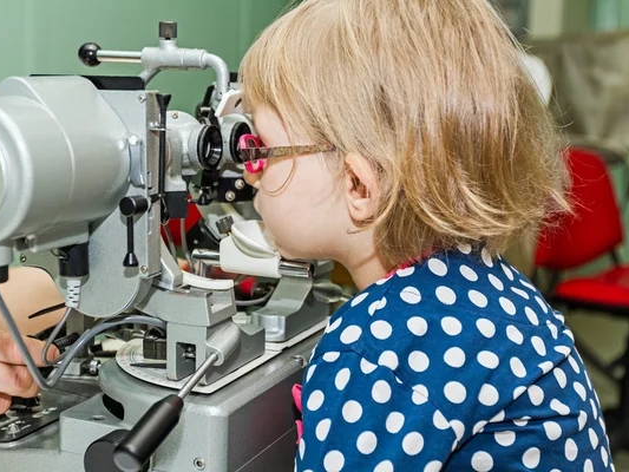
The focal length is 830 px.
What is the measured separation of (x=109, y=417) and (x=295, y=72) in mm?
383

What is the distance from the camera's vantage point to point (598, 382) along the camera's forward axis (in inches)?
129

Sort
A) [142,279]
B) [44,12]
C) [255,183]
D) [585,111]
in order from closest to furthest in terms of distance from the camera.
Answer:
1. [142,279]
2. [255,183]
3. [44,12]
4. [585,111]

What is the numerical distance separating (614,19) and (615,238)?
1375mm

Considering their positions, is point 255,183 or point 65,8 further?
point 65,8

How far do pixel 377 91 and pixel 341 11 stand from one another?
11 cm

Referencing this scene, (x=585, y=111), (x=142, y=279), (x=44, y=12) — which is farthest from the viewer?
(x=585, y=111)

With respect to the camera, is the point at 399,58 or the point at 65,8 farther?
the point at 65,8

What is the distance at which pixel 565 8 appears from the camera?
12.2ft

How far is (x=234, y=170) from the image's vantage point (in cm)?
93

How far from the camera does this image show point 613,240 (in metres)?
2.86

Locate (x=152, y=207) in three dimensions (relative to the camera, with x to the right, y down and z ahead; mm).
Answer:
(-144, -26, 744)

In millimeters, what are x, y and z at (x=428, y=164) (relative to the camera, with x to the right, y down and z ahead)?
(109, -68, 797)

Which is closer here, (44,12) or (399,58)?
(399,58)

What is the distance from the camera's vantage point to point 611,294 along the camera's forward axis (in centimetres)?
249

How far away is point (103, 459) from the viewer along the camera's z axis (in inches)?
27.5

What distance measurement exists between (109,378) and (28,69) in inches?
28.3

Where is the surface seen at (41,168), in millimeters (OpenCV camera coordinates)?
(-200, -50, 611)

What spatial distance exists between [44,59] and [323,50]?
27.9 inches

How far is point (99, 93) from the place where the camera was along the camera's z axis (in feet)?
2.35

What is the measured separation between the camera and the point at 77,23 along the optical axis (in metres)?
1.44

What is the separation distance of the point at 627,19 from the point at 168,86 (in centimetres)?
277

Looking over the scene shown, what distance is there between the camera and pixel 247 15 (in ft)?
6.72
